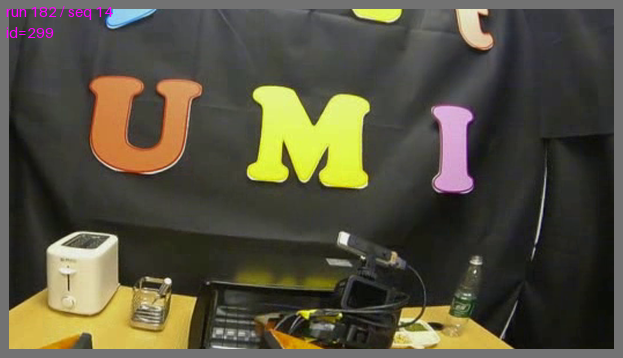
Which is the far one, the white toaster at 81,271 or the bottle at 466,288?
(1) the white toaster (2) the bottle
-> 2
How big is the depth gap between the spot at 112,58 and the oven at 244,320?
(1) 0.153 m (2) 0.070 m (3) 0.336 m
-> 3
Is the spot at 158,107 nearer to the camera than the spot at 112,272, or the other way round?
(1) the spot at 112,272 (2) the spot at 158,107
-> 1
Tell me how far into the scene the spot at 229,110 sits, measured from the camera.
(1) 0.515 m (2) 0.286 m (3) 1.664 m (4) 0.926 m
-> 4
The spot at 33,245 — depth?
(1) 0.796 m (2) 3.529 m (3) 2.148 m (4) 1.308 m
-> 1
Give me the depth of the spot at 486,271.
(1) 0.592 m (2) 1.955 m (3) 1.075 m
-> 3
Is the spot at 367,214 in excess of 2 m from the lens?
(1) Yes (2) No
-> 2
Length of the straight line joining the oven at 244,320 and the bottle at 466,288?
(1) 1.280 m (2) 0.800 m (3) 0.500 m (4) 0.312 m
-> 3
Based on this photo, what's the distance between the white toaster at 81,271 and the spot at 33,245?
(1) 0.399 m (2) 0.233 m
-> 1
